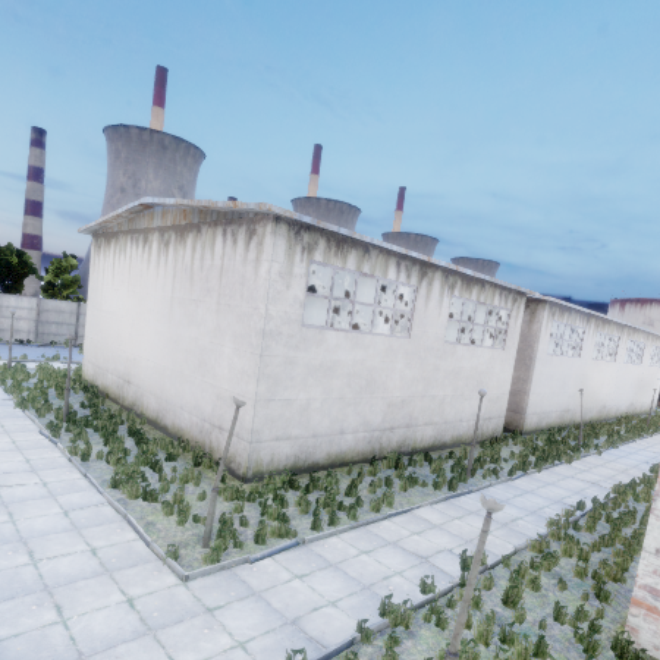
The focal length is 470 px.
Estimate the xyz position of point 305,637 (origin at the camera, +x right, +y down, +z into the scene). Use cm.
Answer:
(-40, 514, 740)

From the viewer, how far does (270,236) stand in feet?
45.5

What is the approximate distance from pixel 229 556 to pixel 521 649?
5.87m

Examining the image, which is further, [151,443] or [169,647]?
[151,443]

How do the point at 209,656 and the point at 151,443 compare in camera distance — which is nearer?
the point at 209,656

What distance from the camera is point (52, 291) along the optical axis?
4382 cm

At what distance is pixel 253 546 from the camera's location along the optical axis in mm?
10221

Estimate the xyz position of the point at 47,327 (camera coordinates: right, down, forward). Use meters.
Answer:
(-23.16, -0.02, 39.34)

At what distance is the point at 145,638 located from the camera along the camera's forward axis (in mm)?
6965

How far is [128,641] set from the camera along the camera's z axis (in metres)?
6.86

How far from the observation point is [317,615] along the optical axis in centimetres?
800

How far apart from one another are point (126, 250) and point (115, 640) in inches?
718

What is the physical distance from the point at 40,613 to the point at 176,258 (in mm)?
13141

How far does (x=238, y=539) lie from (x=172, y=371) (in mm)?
9325

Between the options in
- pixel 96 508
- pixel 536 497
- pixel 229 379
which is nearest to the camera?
pixel 96 508

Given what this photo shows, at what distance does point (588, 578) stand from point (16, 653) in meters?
11.5

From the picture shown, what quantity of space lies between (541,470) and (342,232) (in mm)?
13576

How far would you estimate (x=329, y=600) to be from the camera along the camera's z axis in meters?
8.50

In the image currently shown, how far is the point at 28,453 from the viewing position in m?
14.2

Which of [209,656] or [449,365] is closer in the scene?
[209,656]

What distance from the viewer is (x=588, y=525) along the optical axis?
1344 centimetres

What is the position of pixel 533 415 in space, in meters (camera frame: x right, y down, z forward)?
(12.22, 5.21, 27.53)

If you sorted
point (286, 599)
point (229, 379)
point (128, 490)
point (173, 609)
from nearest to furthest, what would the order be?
point (173, 609) → point (286, 599) → point (128, 490) → point (229, 379)
